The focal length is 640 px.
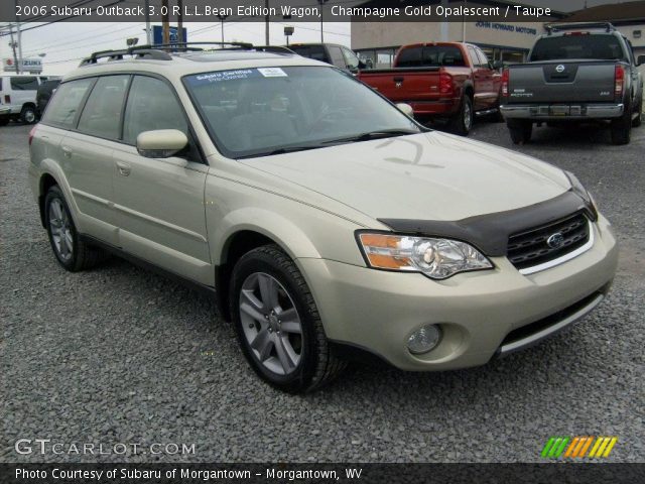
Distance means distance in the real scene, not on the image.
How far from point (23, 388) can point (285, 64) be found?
2.56 m

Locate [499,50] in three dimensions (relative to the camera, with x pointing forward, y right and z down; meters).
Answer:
(47.88, 13.19, -14.24)

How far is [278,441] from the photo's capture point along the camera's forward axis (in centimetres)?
285

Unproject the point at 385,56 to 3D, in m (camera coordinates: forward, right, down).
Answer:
(43.75, 4.29, -12.60)

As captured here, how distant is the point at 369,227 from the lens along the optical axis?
2.74 metres

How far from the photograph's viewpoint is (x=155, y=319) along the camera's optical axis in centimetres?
430

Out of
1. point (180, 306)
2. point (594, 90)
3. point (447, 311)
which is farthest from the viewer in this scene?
point (594, 90)

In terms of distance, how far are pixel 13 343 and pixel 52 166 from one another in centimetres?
174

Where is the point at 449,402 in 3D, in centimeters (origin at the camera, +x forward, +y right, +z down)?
(309, 61, 77)

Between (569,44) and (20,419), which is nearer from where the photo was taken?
(20,419)

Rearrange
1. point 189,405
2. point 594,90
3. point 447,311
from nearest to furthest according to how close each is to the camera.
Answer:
point 447,311 < point 189,405 < point 594,90

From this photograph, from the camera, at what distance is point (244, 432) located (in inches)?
115

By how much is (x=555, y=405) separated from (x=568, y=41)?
9567 millimetres

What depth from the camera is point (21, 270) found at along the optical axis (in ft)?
18.1

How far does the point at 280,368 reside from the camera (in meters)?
3.23

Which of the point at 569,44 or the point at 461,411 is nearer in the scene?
the point at 461,411

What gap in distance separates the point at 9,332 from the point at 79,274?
1.18 meters

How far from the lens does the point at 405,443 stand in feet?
9.18

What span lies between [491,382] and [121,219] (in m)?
2.60

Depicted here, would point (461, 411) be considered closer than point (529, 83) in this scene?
Yes

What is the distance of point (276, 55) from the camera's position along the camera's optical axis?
451cm

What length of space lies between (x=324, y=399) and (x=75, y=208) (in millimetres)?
2824

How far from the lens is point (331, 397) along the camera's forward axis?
10.4ft
